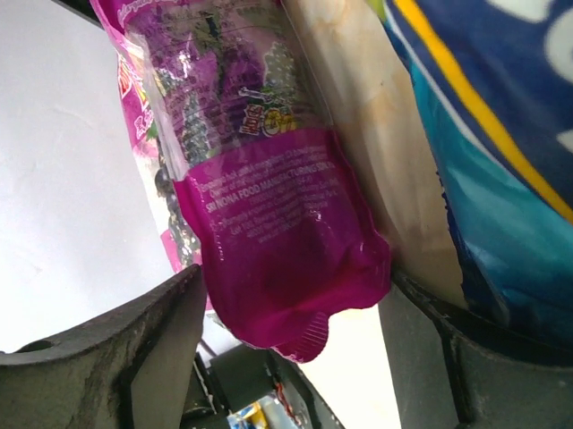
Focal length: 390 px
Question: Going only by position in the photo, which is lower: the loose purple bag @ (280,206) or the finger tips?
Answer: The finger tips

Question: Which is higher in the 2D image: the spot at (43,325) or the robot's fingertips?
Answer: The robot's fingertips

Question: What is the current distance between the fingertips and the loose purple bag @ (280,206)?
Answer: About 39 mm

